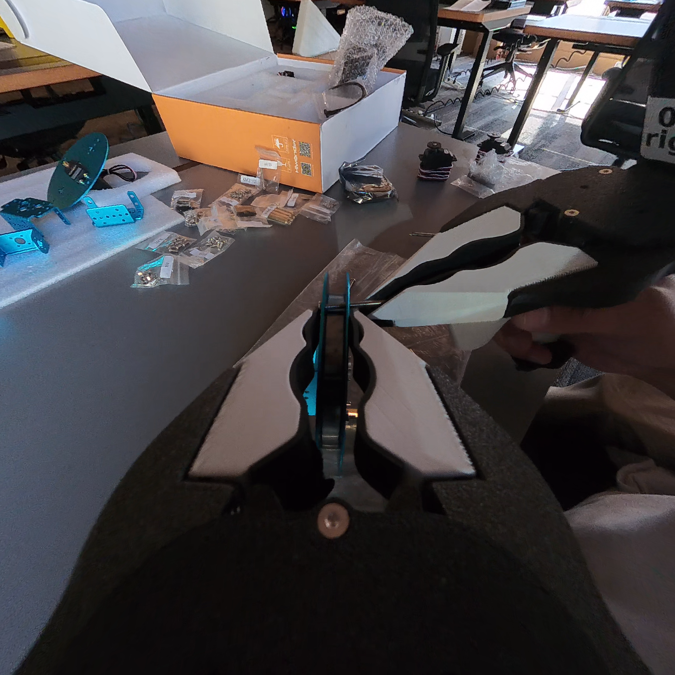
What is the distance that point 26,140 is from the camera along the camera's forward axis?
130.9 centimetres

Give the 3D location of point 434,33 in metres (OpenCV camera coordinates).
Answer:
(0.546, -1.709, 1.590)

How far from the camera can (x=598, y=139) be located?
1.563m

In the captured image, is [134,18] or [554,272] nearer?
[554,272]

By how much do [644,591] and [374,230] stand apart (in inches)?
14.84

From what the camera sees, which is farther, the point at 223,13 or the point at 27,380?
the point at 223,13

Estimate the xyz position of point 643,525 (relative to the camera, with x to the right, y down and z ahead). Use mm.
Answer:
(211, 130, 195)

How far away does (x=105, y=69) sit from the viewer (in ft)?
1.420

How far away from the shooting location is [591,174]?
15.5 cm

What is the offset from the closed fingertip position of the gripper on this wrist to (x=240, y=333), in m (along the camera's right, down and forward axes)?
(-0.092, 0.011, 0.117)

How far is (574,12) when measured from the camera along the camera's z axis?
2.944 meters

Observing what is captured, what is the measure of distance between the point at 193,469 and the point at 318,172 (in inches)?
16.45

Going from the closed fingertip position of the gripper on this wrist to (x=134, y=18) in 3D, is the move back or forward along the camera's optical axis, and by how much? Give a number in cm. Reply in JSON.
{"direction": "forward", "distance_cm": 43.8}

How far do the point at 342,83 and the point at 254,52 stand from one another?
0.863 feet

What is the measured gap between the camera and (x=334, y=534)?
2.02 inches

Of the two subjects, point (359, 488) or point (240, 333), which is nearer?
point (359, 488)

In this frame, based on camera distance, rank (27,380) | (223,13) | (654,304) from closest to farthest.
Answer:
(654,304) → (27,380) → (223,13)

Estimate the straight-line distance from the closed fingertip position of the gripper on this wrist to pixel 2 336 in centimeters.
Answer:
32.9

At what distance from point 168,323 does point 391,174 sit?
15.89 inches

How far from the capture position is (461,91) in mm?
3127

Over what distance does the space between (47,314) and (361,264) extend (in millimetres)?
322

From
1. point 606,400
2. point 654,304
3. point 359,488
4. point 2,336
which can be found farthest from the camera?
point 606,400

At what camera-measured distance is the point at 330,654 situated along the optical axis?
0.124 feet

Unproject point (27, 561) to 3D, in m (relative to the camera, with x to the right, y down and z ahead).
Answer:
(-0.184, 0.133, 0.168)

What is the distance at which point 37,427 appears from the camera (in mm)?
214

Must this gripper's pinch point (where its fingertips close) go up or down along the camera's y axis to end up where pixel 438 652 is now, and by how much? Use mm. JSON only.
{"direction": "down", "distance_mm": 57}

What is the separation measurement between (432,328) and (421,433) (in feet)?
0.715
